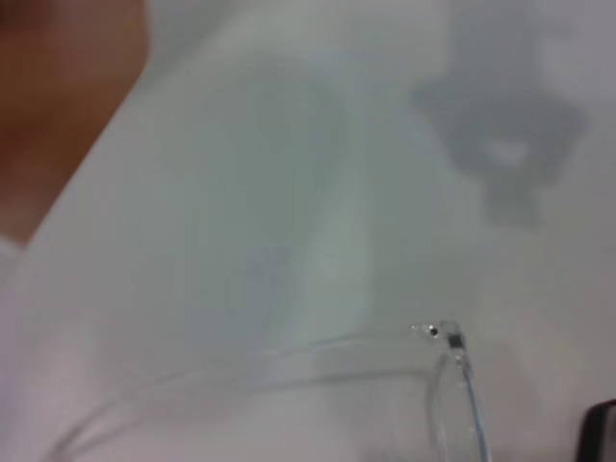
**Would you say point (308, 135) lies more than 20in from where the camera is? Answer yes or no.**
no

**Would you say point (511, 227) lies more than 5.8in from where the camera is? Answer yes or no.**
yes

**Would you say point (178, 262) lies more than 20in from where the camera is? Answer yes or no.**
no

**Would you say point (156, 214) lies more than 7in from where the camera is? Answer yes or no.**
yes

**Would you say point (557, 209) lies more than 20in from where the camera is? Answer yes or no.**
no

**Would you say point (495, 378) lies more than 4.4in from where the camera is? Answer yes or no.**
yes

